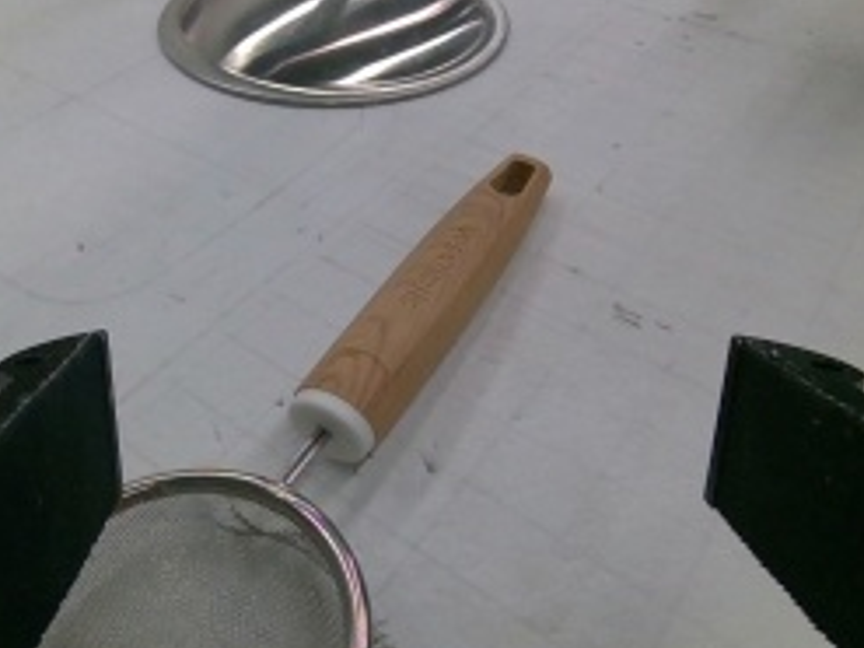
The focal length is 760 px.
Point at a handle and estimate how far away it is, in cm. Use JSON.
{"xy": [362, 383], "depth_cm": 16.3}
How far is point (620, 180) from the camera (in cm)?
24.8
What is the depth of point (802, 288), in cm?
21.3
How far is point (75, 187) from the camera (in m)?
0.247
